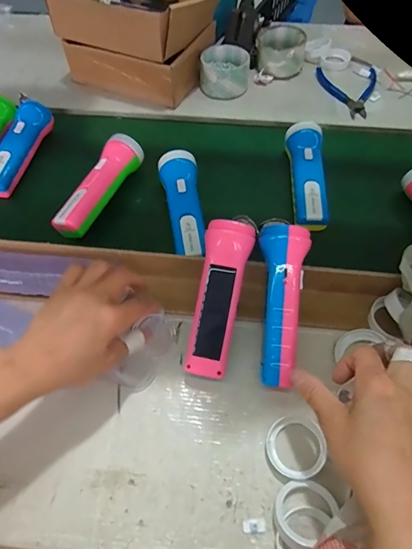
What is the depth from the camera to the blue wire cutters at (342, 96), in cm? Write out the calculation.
Edge pixels: (315, 77), (376, 77)
Physical size across the line of sight ≈ 10.4 cm
Apparent size = 376 - 315 = 61 px
Focal length ≈ 380 px
Distance = focal length · physical size / apparent size = 380 · 10.4 / 61 = 64.8 cm
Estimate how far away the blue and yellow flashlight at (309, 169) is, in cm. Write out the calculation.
Edge pixels: (302, 122), (311, 231)
Physical size across the line of sight ≈ 15.2 cm
Apparent size = √((311 - 302)² + (231 - 122)²) = 109 px
Distance = focal length · physical size / apparent size = 380 · 15.2 / 109 = 53.0 cm
